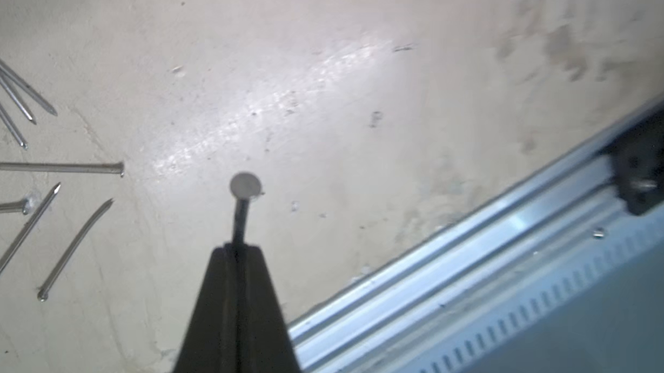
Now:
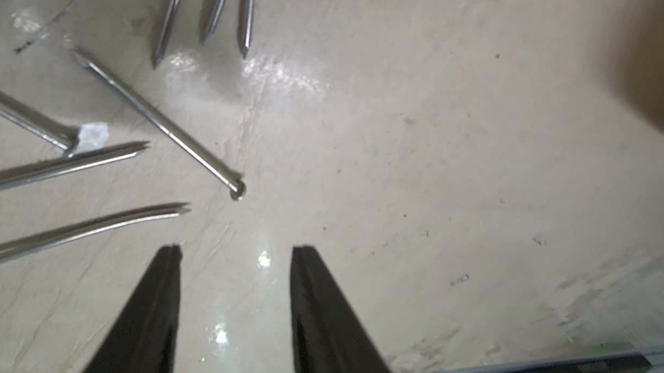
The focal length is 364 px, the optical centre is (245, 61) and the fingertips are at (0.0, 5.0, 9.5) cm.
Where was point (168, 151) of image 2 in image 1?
[72, 180]
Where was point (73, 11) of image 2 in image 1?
out of view
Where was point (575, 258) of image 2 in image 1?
[474, 30]
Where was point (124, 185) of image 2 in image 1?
[71, 211]
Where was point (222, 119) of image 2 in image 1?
[80, 146]
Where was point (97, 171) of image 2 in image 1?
[52, 212]
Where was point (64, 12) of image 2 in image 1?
out of view
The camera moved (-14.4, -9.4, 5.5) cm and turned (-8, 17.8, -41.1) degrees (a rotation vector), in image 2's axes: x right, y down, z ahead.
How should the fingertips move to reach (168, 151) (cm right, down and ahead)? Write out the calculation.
Match in image 1: (72, 180)
Lens distortion: small
Corrected for the turn = (72, 180) rotated by (8, -17.8, 41.1) degrees = (-115, -69)
Disparity in x = -115 - 168 = -283 px
Pixels from centre = -115 - 245 = -360 px
Depth = (focal length * move right - pixels from centre * move ahead) / disparity = (364 * (-14.4) - (-360) * 5.5) / (-283) = (-5241.6 - (-1980)) / (-283) = -3261.6 / (-283) = 11.5 cm
Right of the camera = (x - centre x) * depth / focal length = (168 - 245) * 11.5 / 364 = -2.4 cm
Down from the camera = (y - centre y) * depth / focal length = (151 - 61) * 11.5 / 364 = 2.8 cm
From the fingertips = (right, down, depth) - fingertips = (-2.4, 2.8, 11.5) - (0.0, 5.0, 9.5) = (-2.4, -2.2, 2.0) cm
Between the fingers? no
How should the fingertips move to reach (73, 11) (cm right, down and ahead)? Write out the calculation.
Match in image 1: out of view, so can't triangulate
Depth by eye ≈ 9.3 cm
Right of the camera = (x - centre x) * depth / focal length = (73 - 245) * 9.3 / 364 = -4.4 cm
Down from the camera = (y - centre y) * depth / focal length = (11 - 61) * 9.3 / 364 = -1.3 cm
From the fingertips = (right, down, depth) - fingertips = (-4.4, -1.3, 9.3) - (0.0, 5.0, 9.5) = (-4.4, -6.3, -0.2) cm
Between the fingers? no
